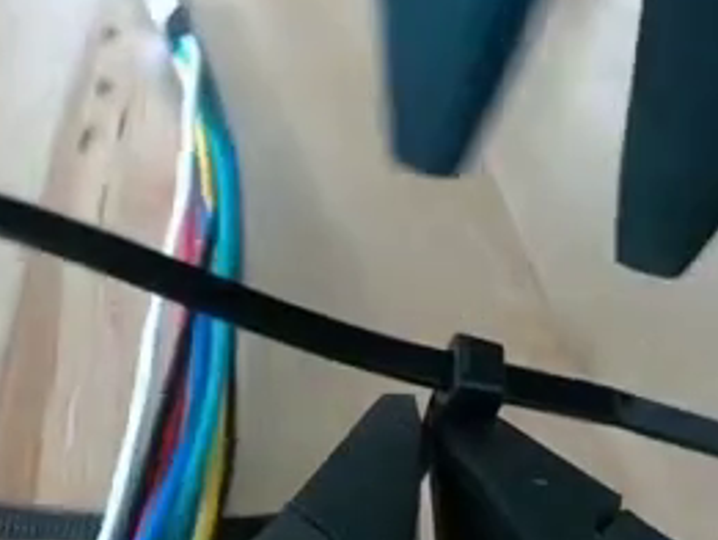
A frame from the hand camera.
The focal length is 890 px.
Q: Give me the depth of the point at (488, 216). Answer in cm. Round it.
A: 19
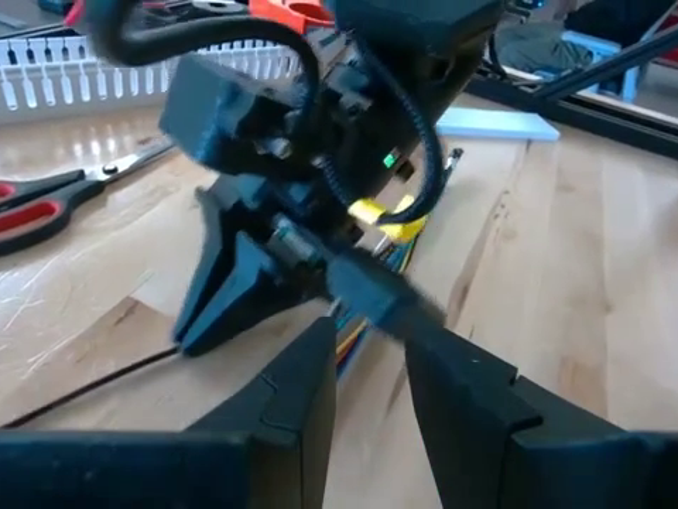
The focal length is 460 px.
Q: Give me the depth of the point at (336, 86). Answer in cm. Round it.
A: 19
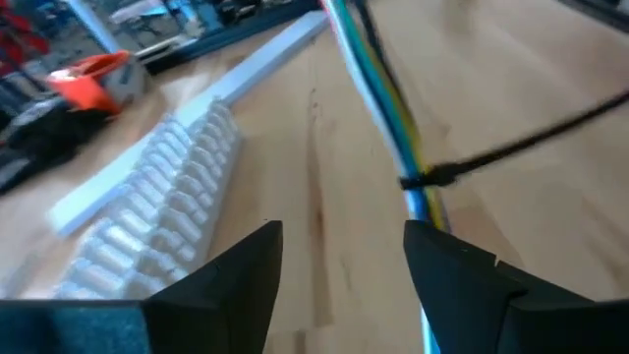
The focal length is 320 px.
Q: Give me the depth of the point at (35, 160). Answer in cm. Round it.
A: 39
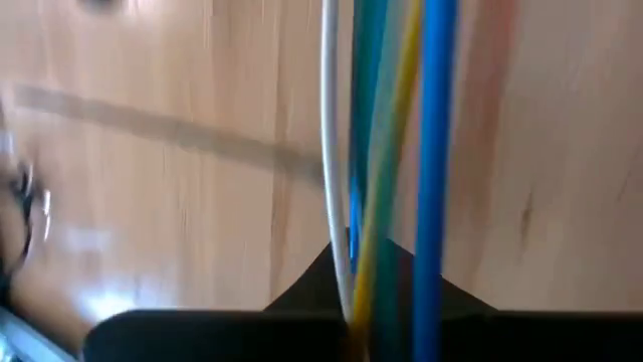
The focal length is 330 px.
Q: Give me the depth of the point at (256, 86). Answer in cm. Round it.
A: 17
